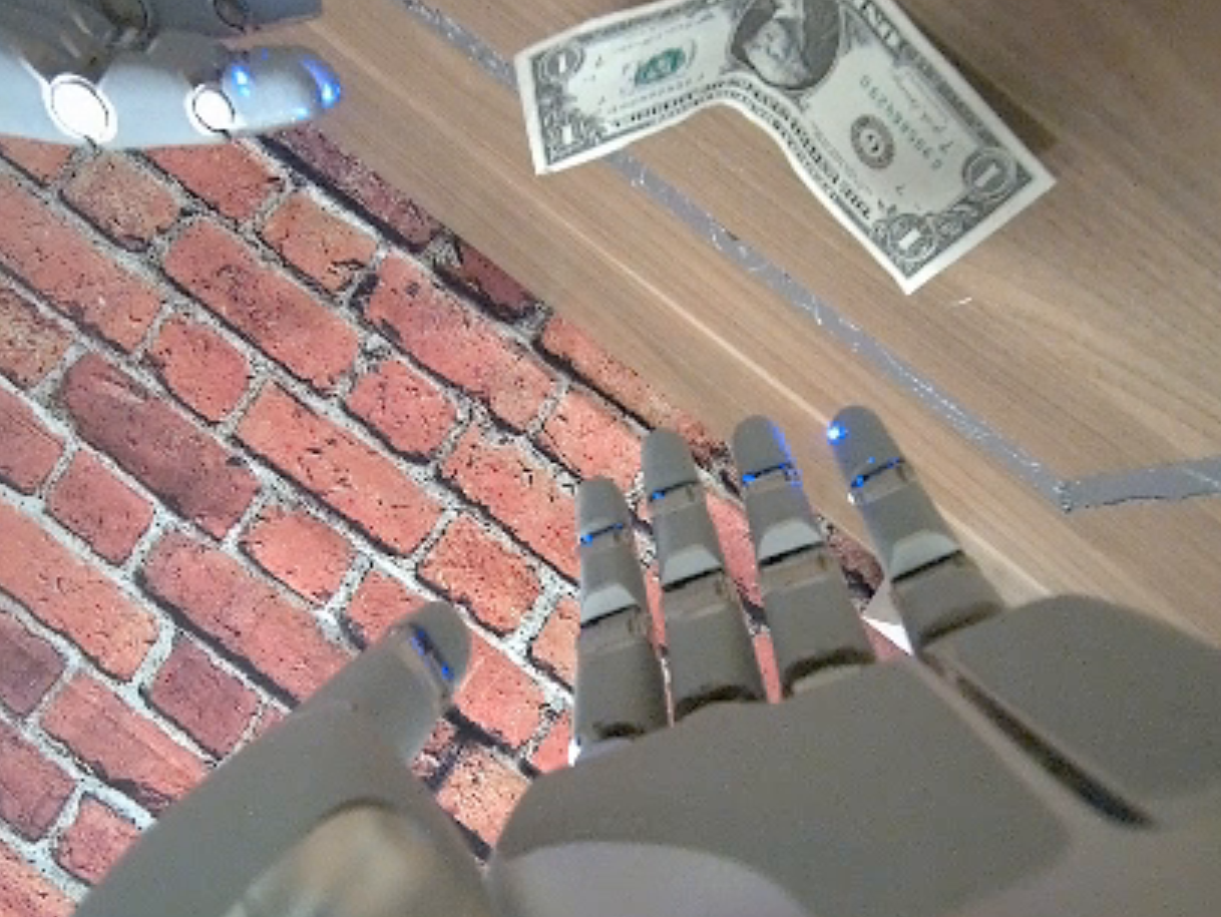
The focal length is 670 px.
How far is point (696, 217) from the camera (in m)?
0.293
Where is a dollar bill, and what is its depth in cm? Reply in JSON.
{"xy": [795, 49], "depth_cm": 18.8}
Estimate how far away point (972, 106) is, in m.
0.163
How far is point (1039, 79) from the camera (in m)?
0.153
